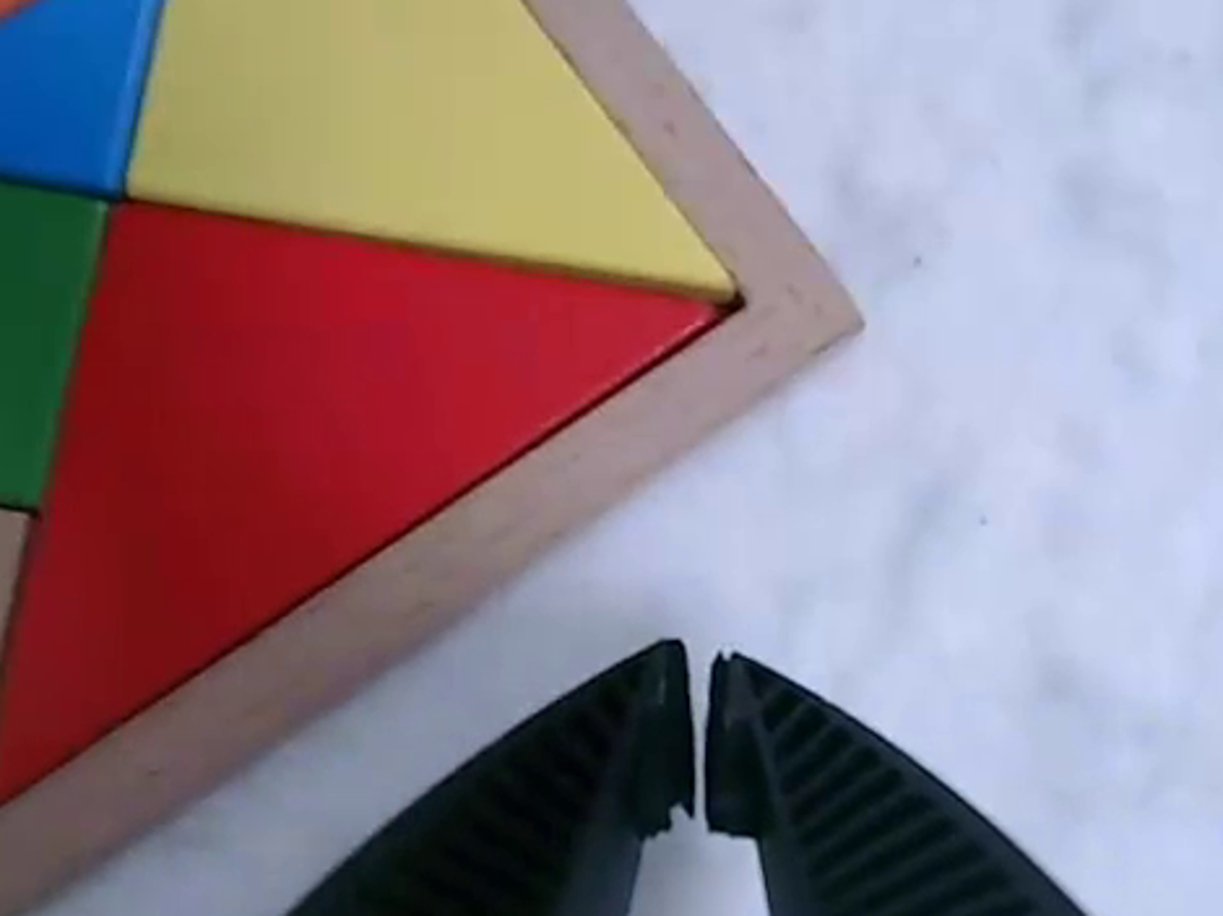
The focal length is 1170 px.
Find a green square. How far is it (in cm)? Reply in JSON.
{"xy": [3, 253], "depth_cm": 12.6}
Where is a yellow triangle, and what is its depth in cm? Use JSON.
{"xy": [357, 79], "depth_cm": 12.9}
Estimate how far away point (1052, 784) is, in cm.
13.4
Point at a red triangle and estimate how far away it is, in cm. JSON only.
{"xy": [292, 391], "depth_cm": 12.7}
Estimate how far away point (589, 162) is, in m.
0.13
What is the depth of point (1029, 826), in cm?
13.4
